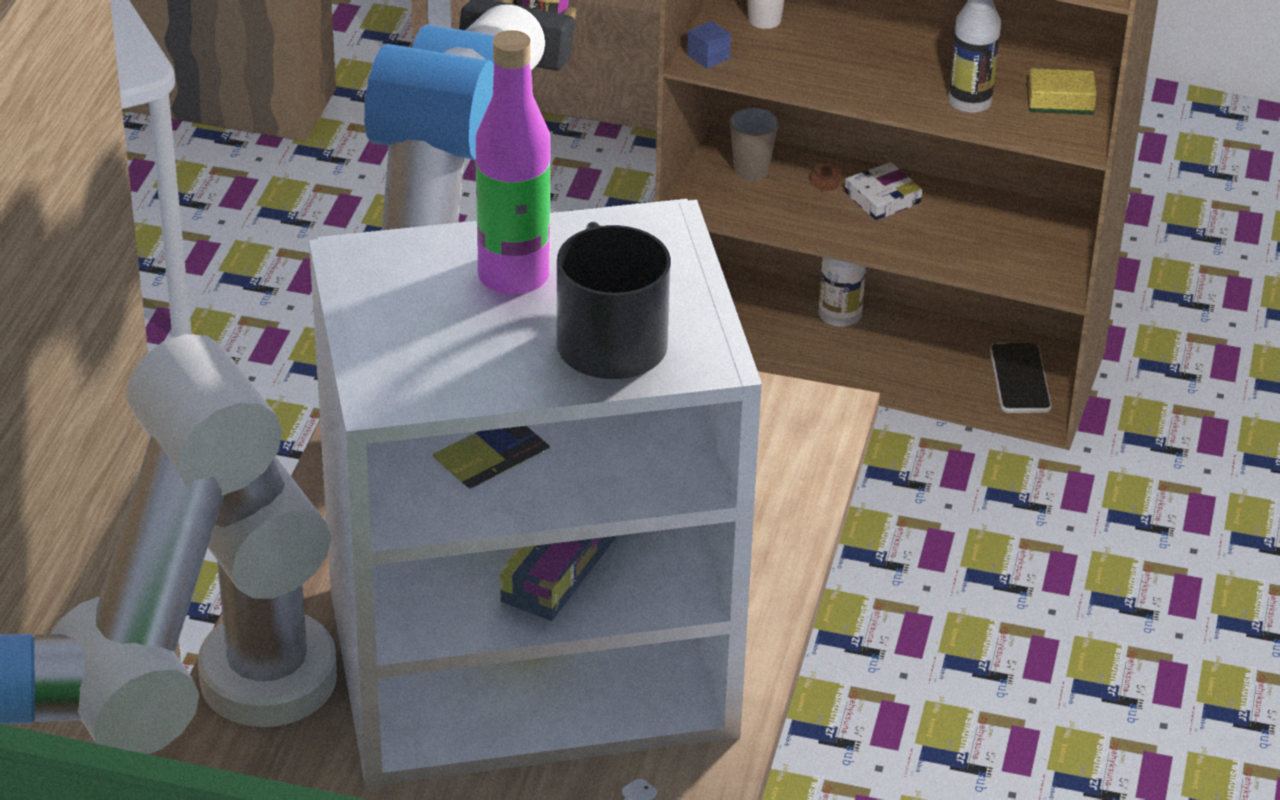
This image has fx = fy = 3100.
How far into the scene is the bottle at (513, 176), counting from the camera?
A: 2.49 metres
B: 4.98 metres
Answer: A
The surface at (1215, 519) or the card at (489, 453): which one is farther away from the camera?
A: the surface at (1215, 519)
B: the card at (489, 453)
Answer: A
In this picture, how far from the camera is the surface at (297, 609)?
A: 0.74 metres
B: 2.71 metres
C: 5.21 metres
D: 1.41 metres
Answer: B
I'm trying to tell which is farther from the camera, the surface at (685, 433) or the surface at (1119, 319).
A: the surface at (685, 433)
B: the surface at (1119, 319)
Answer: B
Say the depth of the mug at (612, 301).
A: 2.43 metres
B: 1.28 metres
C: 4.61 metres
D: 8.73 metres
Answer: A
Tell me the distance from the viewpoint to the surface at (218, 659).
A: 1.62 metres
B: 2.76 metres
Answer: B
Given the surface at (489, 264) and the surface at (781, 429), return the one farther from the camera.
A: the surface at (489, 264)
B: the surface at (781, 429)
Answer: B
